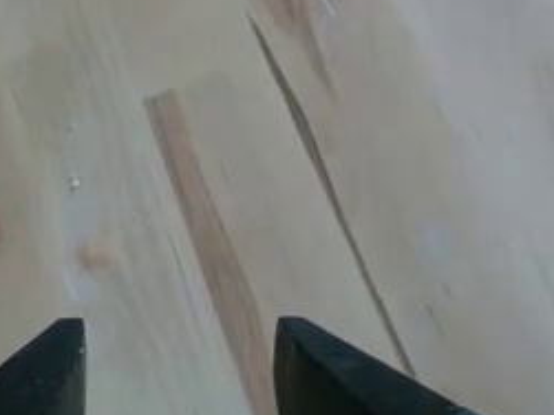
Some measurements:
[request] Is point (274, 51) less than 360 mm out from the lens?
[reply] Yes.
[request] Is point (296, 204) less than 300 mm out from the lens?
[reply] Yes.
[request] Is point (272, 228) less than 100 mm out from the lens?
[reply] No.
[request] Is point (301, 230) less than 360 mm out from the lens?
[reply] Yes.
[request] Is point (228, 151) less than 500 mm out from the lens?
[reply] Yes.
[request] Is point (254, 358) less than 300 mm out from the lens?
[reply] Yes.
